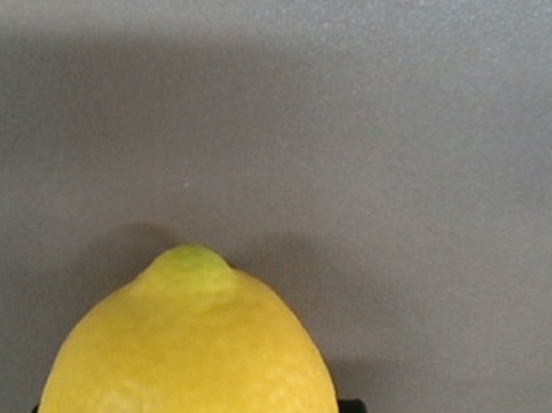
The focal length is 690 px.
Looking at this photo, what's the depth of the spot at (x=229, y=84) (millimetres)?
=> Roughly 154mm from the viewpoint.
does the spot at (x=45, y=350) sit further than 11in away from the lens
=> No.
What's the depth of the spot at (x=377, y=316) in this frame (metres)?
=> Roughly 0.171m from the viewpoint.
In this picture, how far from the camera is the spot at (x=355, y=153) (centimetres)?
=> Its depth is about 16.0cm.
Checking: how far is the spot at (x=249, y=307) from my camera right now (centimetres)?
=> Close to 13.3cm.
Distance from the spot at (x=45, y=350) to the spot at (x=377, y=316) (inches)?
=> I get 3.2in.
